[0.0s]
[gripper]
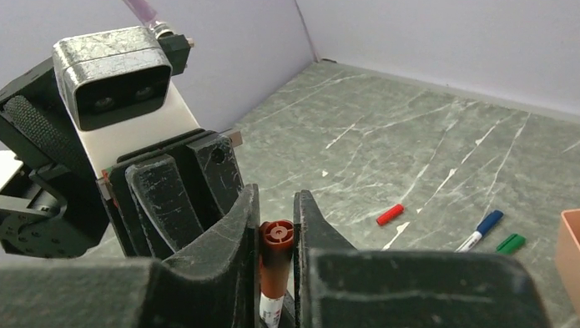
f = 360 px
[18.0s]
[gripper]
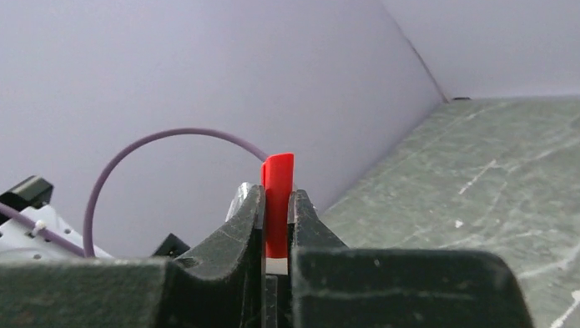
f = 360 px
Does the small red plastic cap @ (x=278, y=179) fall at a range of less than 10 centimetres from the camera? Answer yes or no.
No
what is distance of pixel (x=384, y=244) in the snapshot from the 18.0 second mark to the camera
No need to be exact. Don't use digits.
Fifty-seven centimetres
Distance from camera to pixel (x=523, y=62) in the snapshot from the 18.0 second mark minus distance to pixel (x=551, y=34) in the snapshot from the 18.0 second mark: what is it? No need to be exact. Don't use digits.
Eight centimetres
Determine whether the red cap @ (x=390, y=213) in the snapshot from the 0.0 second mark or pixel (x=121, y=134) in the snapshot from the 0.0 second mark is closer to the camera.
Pixel (x=121, y=134) in the snapshot from the 0.0 second mark
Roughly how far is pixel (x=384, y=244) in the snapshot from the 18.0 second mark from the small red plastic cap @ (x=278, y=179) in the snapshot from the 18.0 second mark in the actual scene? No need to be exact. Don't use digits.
Forty-seven centimetres
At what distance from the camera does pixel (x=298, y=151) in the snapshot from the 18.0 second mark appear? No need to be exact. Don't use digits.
Seventy-nine centimetres
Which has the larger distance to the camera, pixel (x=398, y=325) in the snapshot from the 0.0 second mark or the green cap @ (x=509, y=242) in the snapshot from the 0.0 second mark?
The green cap @ (x=509, y=242) in the snapshot from the 0.0 second mark
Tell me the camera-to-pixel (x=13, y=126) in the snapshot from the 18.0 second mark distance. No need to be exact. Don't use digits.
Sixty-five centimetres
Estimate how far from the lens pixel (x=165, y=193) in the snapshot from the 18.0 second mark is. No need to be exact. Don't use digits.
Seventy-three centimetres
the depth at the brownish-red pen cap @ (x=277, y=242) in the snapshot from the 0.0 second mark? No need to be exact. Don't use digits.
Twelve centimetres
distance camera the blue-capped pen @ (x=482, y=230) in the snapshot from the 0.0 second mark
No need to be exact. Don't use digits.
Forty-five centimetres
